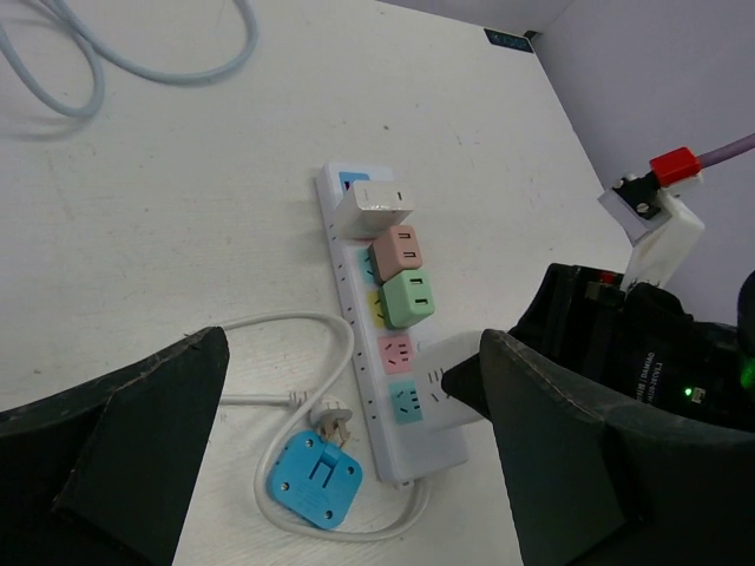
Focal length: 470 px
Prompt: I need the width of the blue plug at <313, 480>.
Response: 66 mm

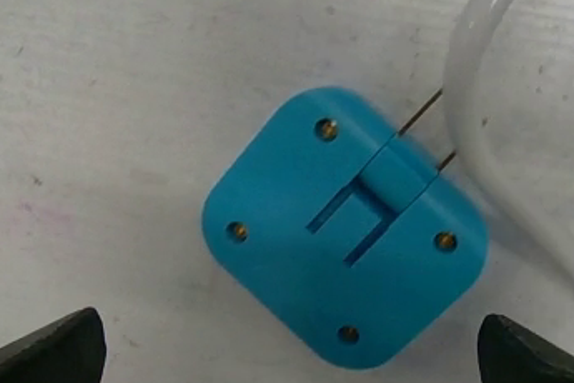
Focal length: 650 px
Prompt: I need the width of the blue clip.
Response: 64 mm

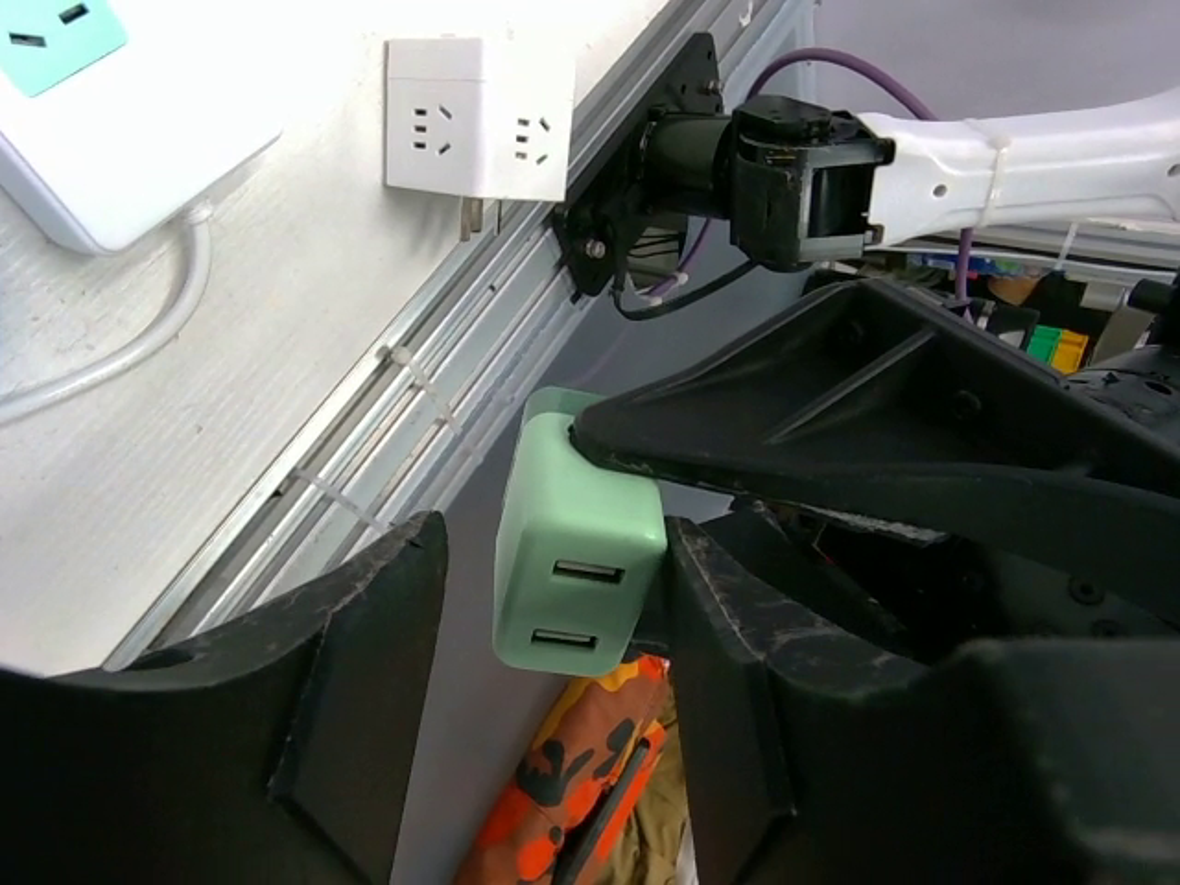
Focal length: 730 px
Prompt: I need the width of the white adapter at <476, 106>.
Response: 77 mm

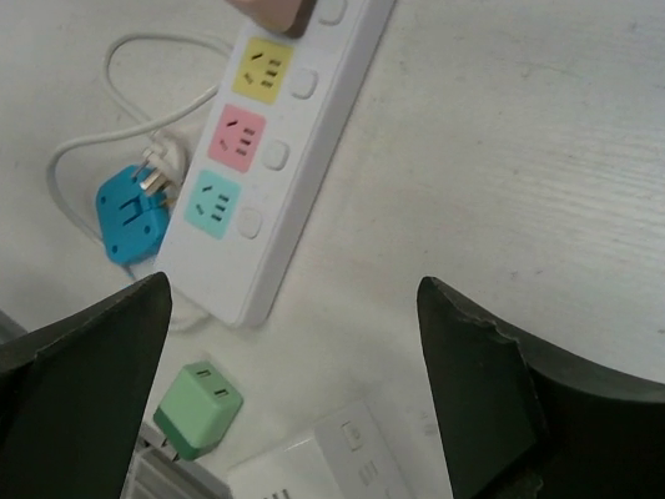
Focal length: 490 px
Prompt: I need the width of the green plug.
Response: 49 mm

